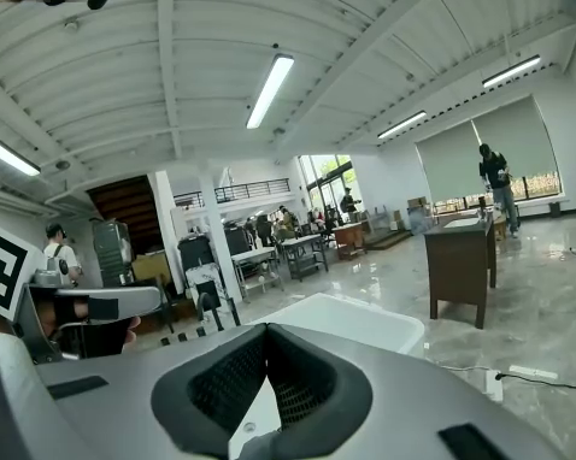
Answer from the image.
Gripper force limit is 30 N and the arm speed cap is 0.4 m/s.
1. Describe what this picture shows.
A wide-angle view from behind a gripper shows a white container just ahead, in a bright, spacious room with a shiny floor, desks, equipment and several people.
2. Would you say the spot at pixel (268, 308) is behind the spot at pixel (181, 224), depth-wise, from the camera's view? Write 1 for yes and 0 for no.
0
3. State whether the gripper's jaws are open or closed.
The gripper's jaws look nearly closed, with their tips meeting and a gap between them lower down.
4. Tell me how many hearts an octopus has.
An octopus has three hearts.
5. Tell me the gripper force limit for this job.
30 N
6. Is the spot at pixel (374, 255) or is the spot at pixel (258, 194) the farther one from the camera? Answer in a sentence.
The spot at pixel (258, 194) is farther.
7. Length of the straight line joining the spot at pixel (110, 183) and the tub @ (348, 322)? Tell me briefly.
Somewhere around 4.30 m.
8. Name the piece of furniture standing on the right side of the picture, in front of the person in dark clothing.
It is a brown wooden desk.
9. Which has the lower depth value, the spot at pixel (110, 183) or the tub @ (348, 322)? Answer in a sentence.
The tub @ (348, 322) is closer to the camera.
